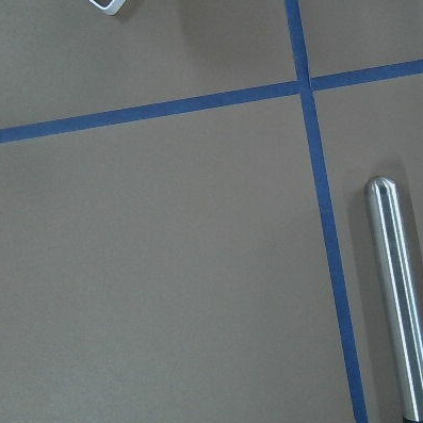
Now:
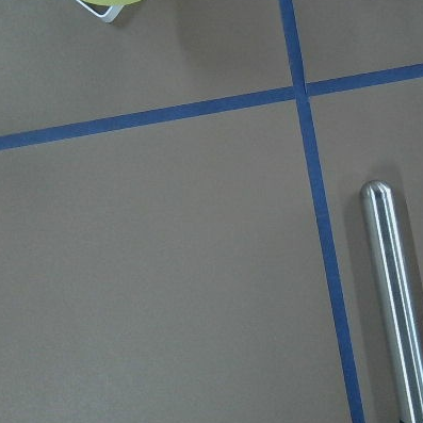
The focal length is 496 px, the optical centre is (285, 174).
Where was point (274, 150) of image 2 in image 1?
[278, 145]
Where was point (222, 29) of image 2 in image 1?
[226, 22]
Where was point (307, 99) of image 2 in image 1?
[311, 94]
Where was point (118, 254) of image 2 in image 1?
[120, 248]
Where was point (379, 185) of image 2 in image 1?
[384, 181]
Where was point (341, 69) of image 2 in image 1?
[346, 64]
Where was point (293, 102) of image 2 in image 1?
[297, 97]
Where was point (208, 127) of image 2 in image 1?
[211, 121]
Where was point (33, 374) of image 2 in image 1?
[34, 369]
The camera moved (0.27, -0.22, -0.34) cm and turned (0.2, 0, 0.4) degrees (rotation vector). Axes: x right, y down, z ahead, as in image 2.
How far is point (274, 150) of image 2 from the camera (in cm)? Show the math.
In image 1: (278, 145)
Lens distortion: small
Corrected for the turn = (278, 145) rotated by (-0.2, 0, -0.4) degrees = (278, 147)
Parallax in x = 278 - 274 = 4 px, too small to triangulate
Depth ≈ 36.1 cm
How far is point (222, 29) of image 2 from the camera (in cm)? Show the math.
In image 1: (226, 22)
Lens distortion: small
Corrected for the turn = (226, 22) rotated by (-0.2, 0, -0.4) degrees = (225, 24)
Parallax in y = 24 - 29 = -5 px, too small to triangulate
Depth ≈ 35.8 cm
